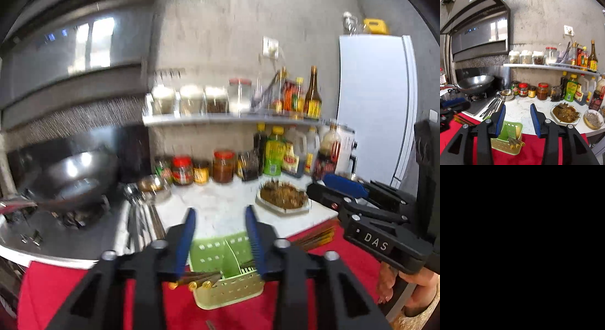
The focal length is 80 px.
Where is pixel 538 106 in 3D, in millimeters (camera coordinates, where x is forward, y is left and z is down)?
(551, -118, 179)

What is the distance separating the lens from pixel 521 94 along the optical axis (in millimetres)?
669

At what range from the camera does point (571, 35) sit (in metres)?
0.479

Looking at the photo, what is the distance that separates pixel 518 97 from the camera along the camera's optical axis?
2.204 ft

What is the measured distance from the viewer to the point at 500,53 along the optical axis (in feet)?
2.061

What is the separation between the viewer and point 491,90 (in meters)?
0.718

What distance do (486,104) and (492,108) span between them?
0.251 ft

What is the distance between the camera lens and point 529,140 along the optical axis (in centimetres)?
28.5

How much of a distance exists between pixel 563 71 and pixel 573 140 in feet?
2.034

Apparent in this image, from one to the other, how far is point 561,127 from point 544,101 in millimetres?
573

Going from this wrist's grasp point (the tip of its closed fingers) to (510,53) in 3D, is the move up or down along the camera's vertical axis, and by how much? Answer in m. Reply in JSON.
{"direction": "up", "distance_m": 0.261}

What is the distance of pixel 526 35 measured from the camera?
0.574 m

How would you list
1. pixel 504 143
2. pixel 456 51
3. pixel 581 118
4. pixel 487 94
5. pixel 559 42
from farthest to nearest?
1. pixel 456 51
2. pixel 487 94
3. pixel 559 42
4. pixel 581 118
5. pixel 504 143

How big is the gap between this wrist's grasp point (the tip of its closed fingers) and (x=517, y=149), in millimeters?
224

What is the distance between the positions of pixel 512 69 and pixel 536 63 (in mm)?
251

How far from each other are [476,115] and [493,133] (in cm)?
47.8

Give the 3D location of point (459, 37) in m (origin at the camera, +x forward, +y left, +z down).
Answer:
(0.611, 0.759, -0.580)

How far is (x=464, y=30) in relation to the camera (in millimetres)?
571

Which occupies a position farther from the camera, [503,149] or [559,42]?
[559,42]

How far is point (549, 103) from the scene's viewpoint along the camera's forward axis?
0.591m

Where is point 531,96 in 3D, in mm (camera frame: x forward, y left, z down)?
(669, -78, 117)

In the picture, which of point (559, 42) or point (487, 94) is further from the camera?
point (487, 94)

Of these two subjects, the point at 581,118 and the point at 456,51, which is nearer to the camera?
the point at 581,118

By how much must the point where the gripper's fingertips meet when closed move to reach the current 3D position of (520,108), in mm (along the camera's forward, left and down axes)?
(408, 7, 140)

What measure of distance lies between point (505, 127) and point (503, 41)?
2.079 feet

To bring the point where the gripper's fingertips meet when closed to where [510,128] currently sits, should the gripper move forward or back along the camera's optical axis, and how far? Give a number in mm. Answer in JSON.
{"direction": "forward", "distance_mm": 130}

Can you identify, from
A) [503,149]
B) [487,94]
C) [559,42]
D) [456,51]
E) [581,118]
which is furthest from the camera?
[456,51]
